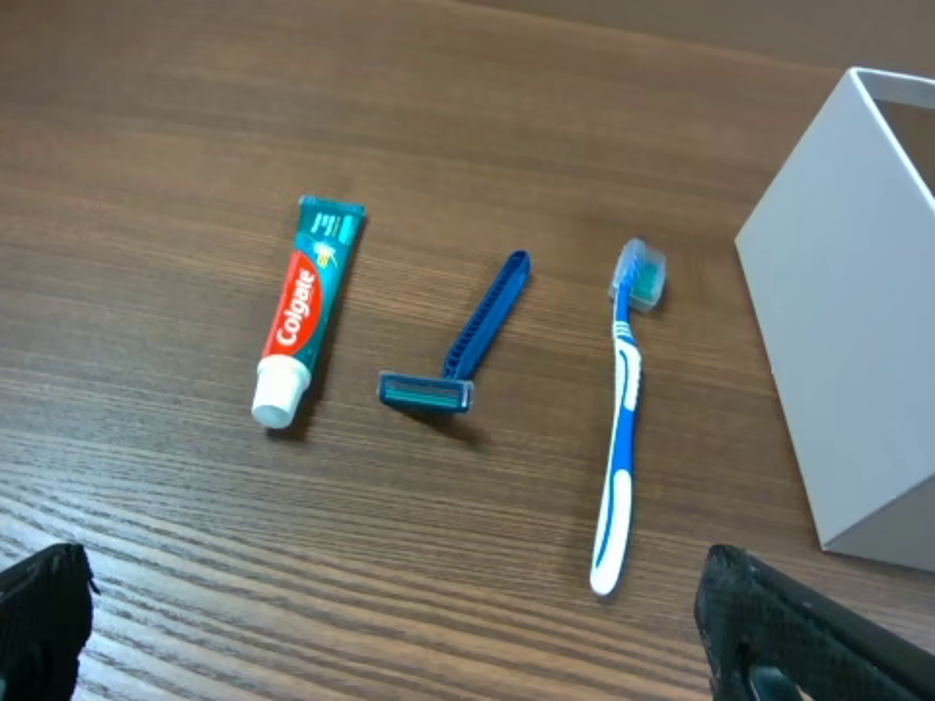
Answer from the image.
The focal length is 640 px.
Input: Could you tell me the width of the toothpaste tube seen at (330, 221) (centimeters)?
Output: About 2.2 cm across.
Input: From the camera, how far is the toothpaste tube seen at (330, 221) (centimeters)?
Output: It's roughly 31.9 cm from the lens.
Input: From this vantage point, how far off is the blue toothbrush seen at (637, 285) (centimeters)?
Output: Its depth is about 31.2 cm.
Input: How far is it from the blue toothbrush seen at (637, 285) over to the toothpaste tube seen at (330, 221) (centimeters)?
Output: Just about 15.7 cm.
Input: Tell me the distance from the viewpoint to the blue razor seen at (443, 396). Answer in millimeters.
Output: Estimated at 256 mm.
